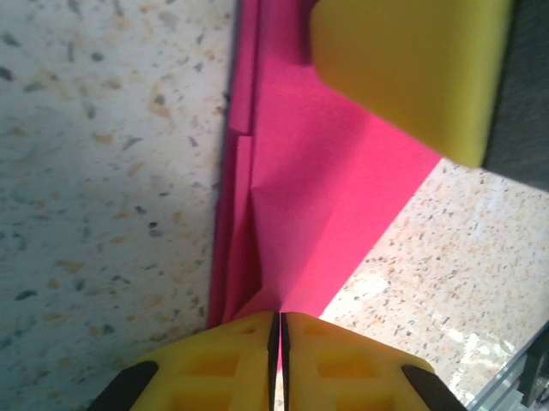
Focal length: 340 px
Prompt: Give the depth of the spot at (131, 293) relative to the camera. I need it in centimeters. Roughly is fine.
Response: Estimated at 7 cm.

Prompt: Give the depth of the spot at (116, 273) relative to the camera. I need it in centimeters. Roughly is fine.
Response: Estimated at 7 cm.

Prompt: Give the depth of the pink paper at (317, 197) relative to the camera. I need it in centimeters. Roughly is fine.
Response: Estimated at 9 cm.

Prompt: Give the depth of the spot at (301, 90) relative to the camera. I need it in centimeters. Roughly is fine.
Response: Estimated at 8 cm.

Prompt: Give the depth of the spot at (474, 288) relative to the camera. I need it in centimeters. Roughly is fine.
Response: Estimated at 18 cm.

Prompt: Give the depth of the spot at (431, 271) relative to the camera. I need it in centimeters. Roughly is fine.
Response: Estimated at 14 cm.

